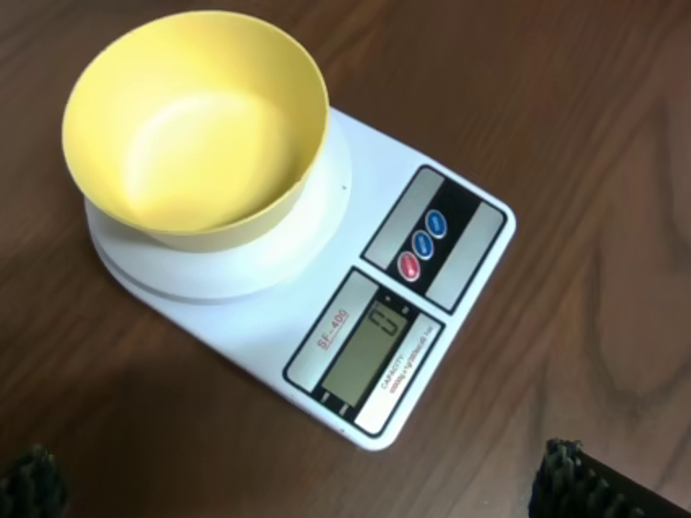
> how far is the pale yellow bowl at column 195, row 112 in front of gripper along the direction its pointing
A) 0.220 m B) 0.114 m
A
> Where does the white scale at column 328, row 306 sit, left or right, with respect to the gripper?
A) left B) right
B
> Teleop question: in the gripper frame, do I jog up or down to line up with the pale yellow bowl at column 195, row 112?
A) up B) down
A
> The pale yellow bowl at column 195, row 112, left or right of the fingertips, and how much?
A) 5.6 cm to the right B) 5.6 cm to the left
B
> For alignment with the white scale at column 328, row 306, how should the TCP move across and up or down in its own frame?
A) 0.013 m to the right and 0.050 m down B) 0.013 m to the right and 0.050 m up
A
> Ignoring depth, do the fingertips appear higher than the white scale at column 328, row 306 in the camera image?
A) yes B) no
B
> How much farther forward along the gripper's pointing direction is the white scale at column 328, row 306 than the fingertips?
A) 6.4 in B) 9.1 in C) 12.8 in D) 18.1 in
A
